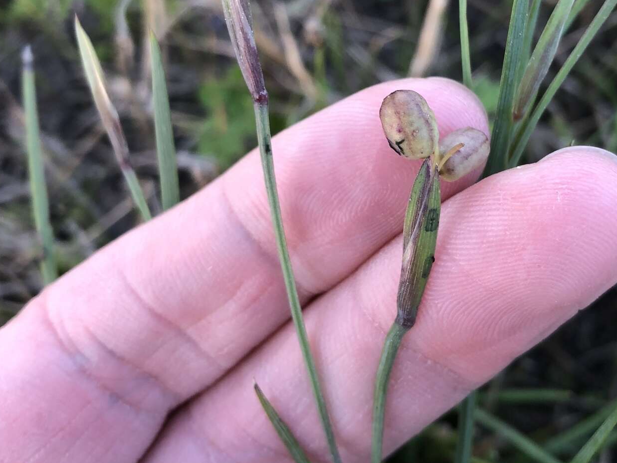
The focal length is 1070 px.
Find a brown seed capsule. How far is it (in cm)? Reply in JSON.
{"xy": [408, 124], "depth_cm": 10.7}
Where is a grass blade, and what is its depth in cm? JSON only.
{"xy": [497, 163], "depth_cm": 12.9}
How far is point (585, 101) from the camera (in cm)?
19.9
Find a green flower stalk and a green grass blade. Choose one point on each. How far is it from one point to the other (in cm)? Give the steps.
Green flower stalk: at (415, 241), depth ≈ 11.4 cm
Green grass blade: at (37, 168), depth ≈ 14.9 cm
Offset across the image ≈ 5.1 cm
Depth offset = 14.9 − 11.4 = 3.5 cm
Straight-line distance = √(offset across the image² + depth offset²) = √(5.1² + 3.5²) = 6.2 cm
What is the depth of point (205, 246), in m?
0.147
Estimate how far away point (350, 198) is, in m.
0.140
